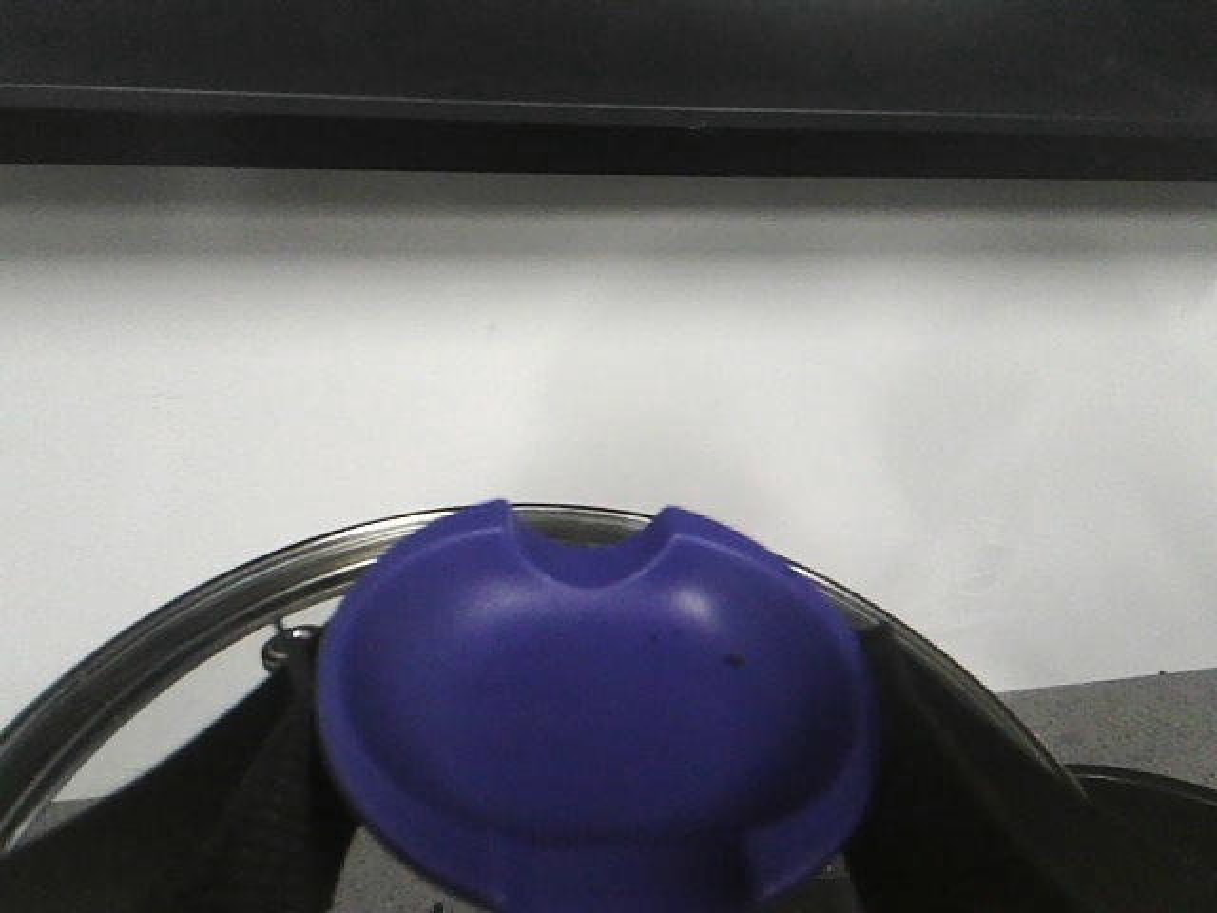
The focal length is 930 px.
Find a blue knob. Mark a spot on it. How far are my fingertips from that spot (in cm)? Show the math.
Where the fingertips would meet: at (606, 685), depth ≈ 11.6 cm
Blue knob: at (628, 727), depth ≈ 10.7 cm
Ahead = object depth - fingertip depth = 10.7 - 11.6 = -0.9 cm
Right of the fingertips ≈ 0.3 cm
Down from the fingertips ≈ 0.2 cm
Straight-line distance = √(ahead² + right² + down²) = √((-0.9)² + 0.3² + 0.2²) = 1.0 cm
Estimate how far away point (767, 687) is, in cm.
11.1
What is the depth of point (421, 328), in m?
0.383
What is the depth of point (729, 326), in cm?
41.4
